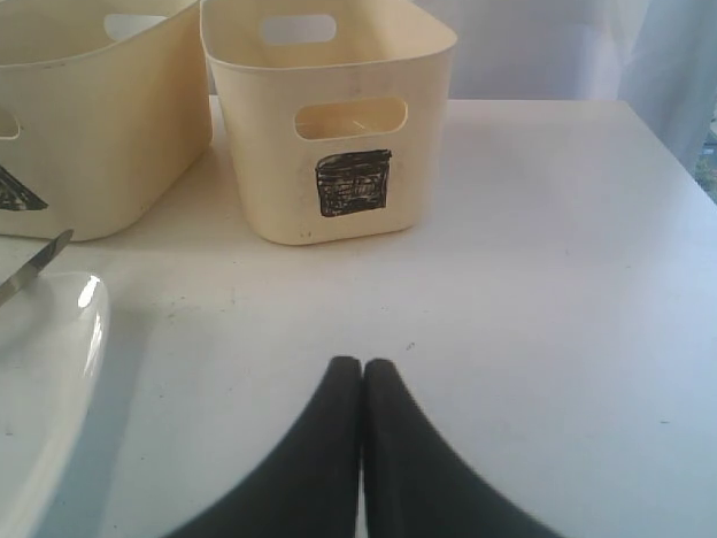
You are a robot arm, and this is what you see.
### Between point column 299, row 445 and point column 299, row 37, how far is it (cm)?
60.2

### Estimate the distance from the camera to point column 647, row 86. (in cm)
71.5

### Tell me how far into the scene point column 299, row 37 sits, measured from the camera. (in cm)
61.2

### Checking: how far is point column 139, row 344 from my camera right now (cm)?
37.4

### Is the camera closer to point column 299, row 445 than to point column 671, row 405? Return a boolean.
True

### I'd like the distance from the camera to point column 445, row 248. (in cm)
44.8

